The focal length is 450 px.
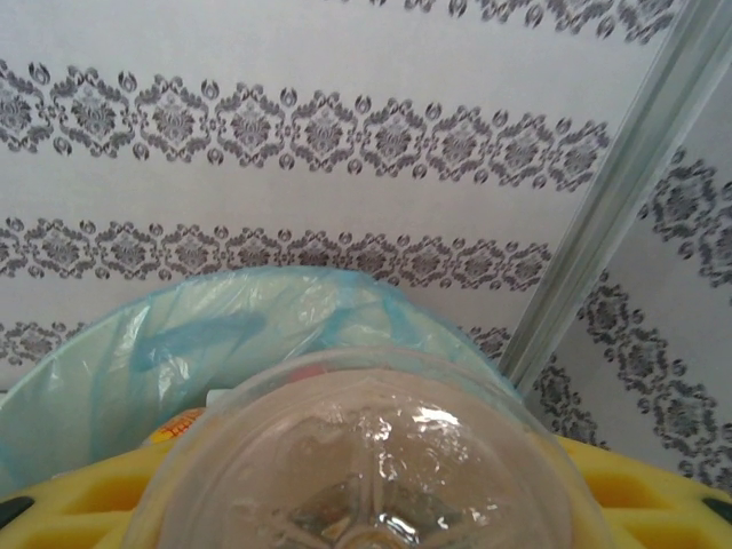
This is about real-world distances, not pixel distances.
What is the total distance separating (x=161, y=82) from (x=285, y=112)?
94 millimetres

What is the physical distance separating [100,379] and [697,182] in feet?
1.485

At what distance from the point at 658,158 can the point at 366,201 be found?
0.850 feet

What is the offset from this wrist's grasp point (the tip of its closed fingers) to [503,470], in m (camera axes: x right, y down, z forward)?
(0.022, -0.003, -0.019)

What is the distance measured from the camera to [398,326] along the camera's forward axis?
28.5cm

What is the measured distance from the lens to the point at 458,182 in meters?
0.422

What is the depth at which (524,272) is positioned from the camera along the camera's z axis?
0.509 m

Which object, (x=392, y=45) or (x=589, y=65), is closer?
(x=392, y=45)

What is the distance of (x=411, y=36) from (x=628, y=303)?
1.035ft

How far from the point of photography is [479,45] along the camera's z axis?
1.130 ft

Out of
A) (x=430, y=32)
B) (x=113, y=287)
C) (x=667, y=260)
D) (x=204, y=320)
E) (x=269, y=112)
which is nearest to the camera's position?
(x=204, y=320)

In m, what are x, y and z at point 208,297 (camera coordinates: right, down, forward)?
(-0.101, 0.012, 0.287)

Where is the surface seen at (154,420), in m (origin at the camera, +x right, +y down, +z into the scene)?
(-0.131, 0.087, 0.277)

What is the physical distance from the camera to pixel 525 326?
0.557 meters

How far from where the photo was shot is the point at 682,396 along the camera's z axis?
37.1 cm

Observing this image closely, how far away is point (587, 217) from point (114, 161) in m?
0.440

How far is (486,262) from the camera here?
492mm

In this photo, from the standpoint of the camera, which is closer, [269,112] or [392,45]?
[392,45]

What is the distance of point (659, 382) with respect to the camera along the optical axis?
393mm

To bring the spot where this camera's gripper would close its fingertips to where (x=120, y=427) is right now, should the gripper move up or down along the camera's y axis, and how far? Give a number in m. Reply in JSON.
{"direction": "down", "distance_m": 0.052}

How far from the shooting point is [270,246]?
0.448m

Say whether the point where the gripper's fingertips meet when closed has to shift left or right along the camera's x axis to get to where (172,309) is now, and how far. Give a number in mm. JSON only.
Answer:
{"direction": "left", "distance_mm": 119}

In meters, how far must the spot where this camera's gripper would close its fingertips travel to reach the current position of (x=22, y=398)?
0.205

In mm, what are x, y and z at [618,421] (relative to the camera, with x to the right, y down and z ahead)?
(249, 141, 441)

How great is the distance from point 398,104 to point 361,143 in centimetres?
4.4

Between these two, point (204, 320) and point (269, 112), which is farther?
point (269, 112)

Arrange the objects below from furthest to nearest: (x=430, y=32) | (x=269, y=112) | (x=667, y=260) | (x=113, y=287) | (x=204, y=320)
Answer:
(x=113, y=287)
(x=667, y=260)
(x=269, y=112)
(x=430, y=32)
(x=204, y=320)
